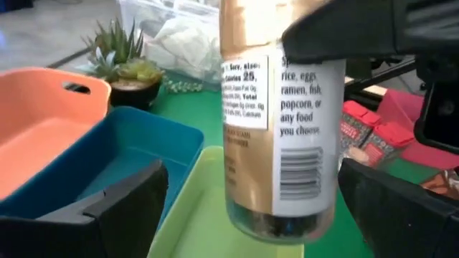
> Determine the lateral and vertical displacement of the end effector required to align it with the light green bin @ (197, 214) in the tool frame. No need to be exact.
left: 2in; down: 5in
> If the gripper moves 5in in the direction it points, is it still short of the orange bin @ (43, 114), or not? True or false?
true
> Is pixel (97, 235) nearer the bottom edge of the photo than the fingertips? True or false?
true
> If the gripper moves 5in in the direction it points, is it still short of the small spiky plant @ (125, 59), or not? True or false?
true
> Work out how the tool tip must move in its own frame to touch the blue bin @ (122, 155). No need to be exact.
left: 6in; down: 3in; forward: 8in
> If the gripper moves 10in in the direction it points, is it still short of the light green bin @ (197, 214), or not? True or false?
false
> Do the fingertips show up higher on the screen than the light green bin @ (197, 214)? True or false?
true
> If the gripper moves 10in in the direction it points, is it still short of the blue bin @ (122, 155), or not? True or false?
false
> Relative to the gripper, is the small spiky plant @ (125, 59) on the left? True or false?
true
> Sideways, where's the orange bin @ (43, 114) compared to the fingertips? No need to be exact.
left: 11in
